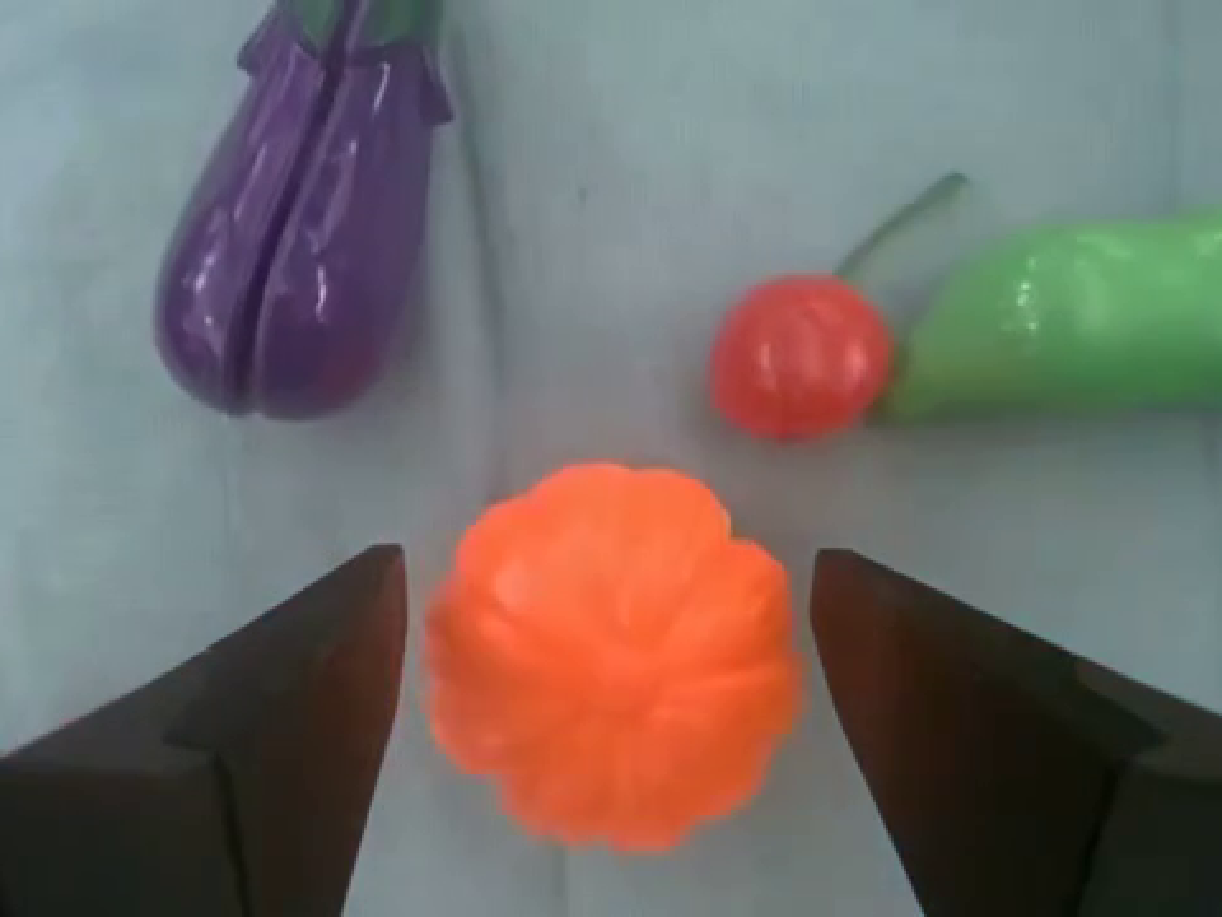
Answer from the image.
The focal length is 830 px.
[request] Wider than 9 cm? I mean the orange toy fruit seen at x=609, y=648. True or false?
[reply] false
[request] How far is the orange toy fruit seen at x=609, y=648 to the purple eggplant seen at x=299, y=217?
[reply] The 3D distance between the orange toy fruit seen at x=609, y=648 and the purple eggplant seen at x=299, y=217 comes to 6.4 cm.
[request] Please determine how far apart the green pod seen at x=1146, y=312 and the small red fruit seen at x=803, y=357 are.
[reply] The actual distance between the green pod seen at x=1146, y=312 and the small red fruit seen at x=803, y=357 is close to 4.2 cm.
